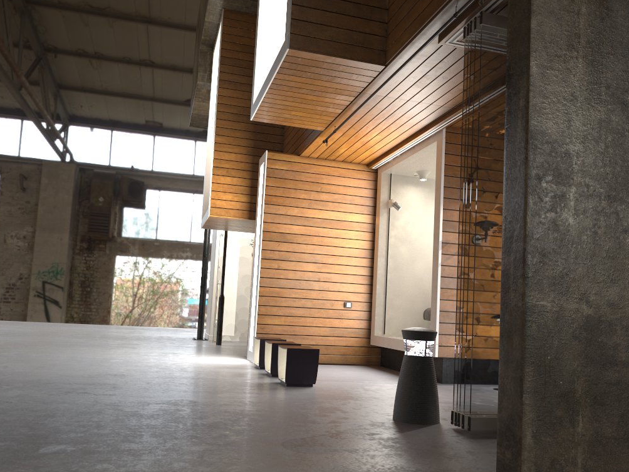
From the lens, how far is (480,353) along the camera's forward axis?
149 inches

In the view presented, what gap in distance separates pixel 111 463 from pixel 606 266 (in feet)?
7.70

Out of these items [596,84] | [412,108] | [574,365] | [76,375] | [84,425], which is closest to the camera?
[574,365]

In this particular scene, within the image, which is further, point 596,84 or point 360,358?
point 360,358

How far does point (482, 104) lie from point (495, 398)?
2.07 meters

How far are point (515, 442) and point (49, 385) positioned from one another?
4212 millimetres

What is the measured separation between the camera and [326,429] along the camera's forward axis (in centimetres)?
362

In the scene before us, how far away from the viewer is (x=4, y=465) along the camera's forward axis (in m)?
2.48

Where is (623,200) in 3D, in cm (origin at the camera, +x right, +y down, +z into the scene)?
(120, -14, 218)

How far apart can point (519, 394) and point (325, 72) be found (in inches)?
161

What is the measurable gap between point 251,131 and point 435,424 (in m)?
6.54

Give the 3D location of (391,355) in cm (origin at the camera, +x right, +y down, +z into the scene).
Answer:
(111, 173, 797)

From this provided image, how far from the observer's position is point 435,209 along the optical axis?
668 cm

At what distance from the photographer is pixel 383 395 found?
5.29 meters

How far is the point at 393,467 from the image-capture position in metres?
2.79

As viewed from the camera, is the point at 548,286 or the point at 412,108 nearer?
the point at 548,286

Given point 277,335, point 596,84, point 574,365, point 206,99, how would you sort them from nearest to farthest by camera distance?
point 574,365
point 596,84
point 277,335
point 206,99

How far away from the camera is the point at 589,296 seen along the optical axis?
209cm

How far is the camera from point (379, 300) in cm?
823

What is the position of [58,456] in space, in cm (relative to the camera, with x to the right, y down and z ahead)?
(-126, 108, 268)

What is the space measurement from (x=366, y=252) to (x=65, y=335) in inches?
277

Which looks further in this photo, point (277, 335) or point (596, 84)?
point (277, 335)

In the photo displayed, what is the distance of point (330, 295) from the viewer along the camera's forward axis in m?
8.21
